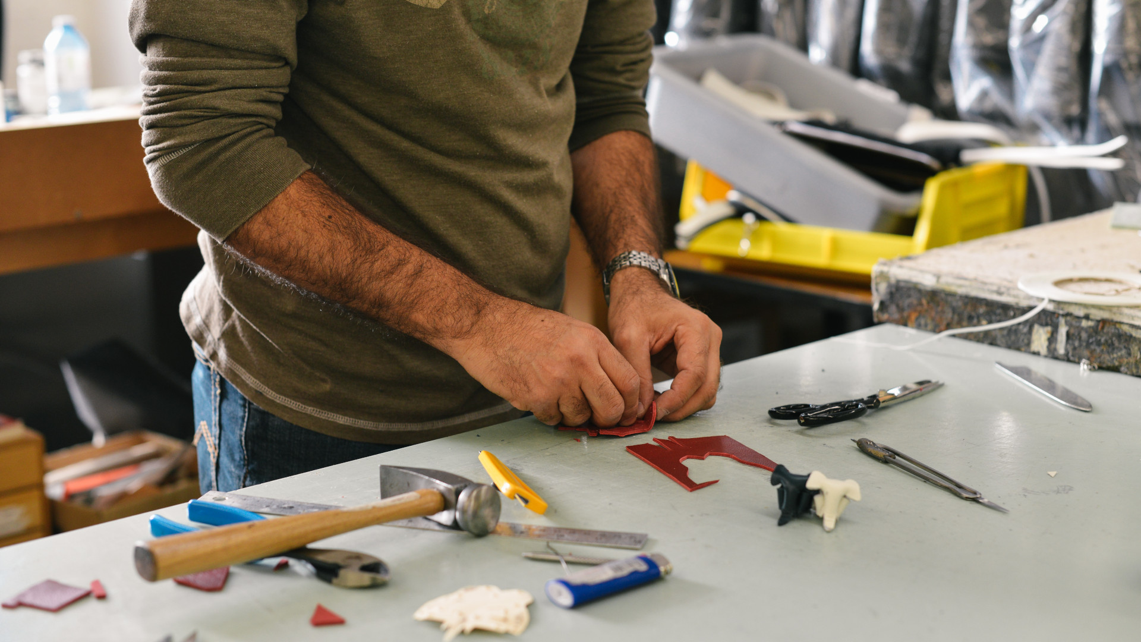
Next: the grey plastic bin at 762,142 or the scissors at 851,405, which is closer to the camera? the scissors
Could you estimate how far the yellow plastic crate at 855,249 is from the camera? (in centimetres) It's about 179.5 centimetres away.
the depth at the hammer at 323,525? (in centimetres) I'd estimate 85.0 centimetres.
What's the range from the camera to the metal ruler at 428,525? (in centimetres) Its depth is about 91.2 centimetres.
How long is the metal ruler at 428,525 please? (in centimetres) Around 29.0 centimetres, longest side.
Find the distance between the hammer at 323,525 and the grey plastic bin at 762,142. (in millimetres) It comes to 1124 millimetres.
